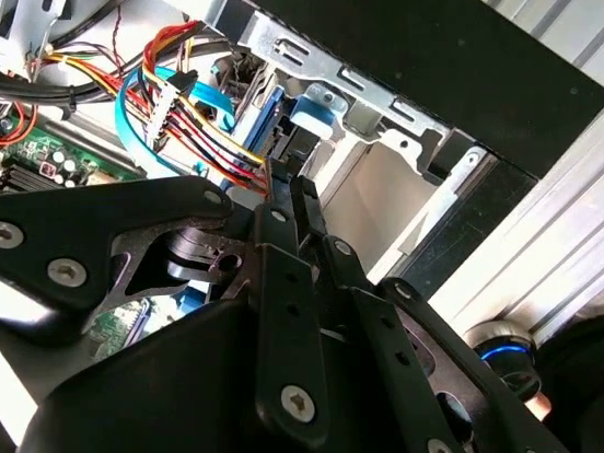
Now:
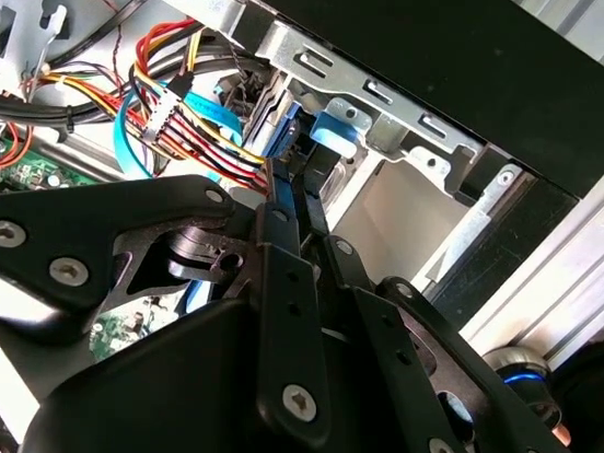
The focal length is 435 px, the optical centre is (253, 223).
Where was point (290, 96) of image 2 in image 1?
[275, 80]
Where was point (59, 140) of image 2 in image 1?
[63, 118]
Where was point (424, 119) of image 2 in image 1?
[394, 105]
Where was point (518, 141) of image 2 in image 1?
[481, 126]
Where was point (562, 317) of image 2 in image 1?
[547, 294]
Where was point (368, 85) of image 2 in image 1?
[342, 73]
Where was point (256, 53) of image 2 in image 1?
[238, 42]
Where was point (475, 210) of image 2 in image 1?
[443, 189]
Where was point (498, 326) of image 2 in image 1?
[484, 302]
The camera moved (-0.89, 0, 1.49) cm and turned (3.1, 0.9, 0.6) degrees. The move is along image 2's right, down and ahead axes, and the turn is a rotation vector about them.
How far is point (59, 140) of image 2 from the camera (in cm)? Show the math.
Same point in image 1: (63, 118)
Lens distortion: small
Without the rotation = (63, 118) rotated by (-3.1, -0.9, -0.6) degrees = (56, 144)
Disparity in y = 144 - 140 = 4 px, too small to triangulate
Depth by eye ≈ 31.3 cm
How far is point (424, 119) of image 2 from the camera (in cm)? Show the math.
Same point in image 1: (394, 105)
Lens distortion: small
Without the rotation = (394, 105) rotated by (-3.1, -0.9, -0.6) degrees = (384, 129)
Disparity in x = 384 - 424 = -40 px
Pixels from centre = 384 - 253 = 131 px
Depth = (focal length × move right - pixels from centre × move ahead) / disparity = (435 × (-0.89) - 131 × 1.49) / (-40) = (-387.15 - 195.19) / (-40) = -582.34 / (-40) = 14.6 cm
